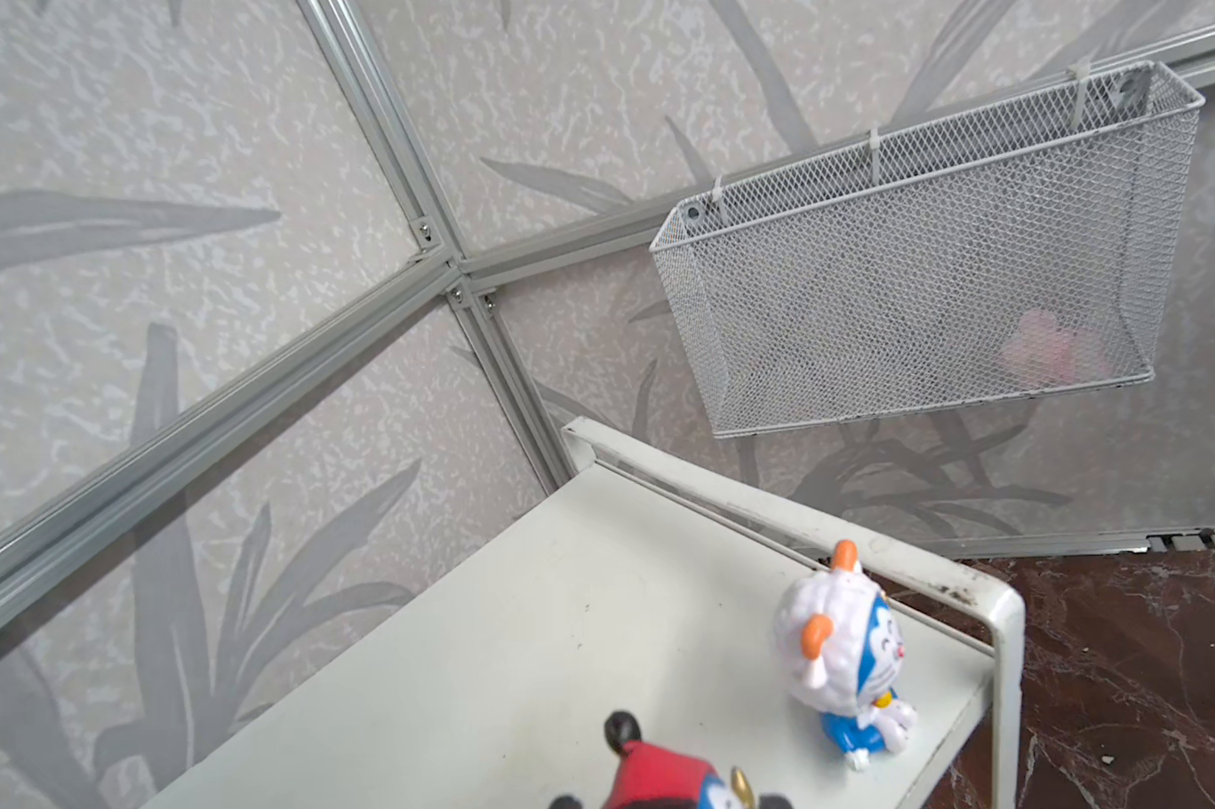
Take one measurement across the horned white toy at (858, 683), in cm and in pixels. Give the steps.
True size: about 4.8 cm
Opposite edges: (805, 577), (893, 753)
Apparent size = sqrt((893 - 805)^2 + (753 - 577)^2) = 197 px
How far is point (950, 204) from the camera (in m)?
0.427
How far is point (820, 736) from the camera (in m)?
0.154
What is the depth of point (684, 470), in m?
0.224
